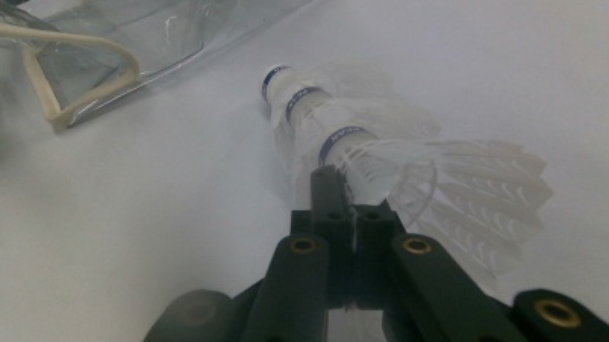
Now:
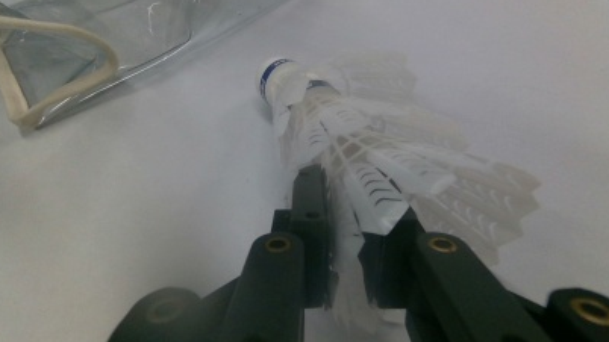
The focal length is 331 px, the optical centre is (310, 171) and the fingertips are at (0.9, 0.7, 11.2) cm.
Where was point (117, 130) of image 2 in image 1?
[137, 129]
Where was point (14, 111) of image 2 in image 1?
[49, 112]
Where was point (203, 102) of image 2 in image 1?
[213, 104]
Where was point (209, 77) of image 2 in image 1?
[219, 82]
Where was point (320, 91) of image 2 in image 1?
[314, 96]
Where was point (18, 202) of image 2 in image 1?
[53, 190]
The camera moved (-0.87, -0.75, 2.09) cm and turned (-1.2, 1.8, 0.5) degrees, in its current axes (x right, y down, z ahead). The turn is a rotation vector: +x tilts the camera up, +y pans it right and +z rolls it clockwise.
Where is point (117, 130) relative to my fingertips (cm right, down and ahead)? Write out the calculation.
In image 1: (137, 129)
Lens distortion: small
Without the rotation = (137, 129) rotated by (1.2, -1.8, -0.5) degrees = (123, 123)
Parallax in y = 123 − 130 = -7 px, too small to triangulate
Depth by eye ≈ 18.7 cm
Right of the camera = (x − centre x) × depth / focal length = (117 − 310) × 18.7 / 331 = -10.9 cm
Down from the camera = (y − centre y) × depth / focal length = (130 − 171) × 18.7 / 331 = -2.3 cm
From the fingertips = (right, down, depth) − fingertips = (-10.9, -2.3, 18.7) − (0.9, 0.7, 11.2) = (-11.8, -3.0, 7.5) cm
Is that point where the fingertips would close? no
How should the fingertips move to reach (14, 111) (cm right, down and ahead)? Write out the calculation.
In image 1: (49, 112)
Lens distortion: small
Without the rotation = (49, 112) rotated by (1.2, -1.8, -0.5) degrees = (30, 106)
Parallax in x = 30 − 14 = 16 px
Pixels from centre = 30 − 310 = -280 px
Depth = (focal length × move right − pixels from centre × move ahead) / parallax = (331 × (-0.87) − (-280) × 2.09) / 16 = (-287.97 − (-585.2)) / 16 = 297.23 / 16 = 18.6 cm
Right of the camera ≈ -16.8 cm
Down from the camera ≈ -3.5 cm
From the fingertips = (right, down, depth) − fingertips = (-16.8, -3.5, 18.6) − (0.9, 0.7, 11.2) = (-17.7, -4.2, 7.4) cm
Is that point where the fingertips would close? no
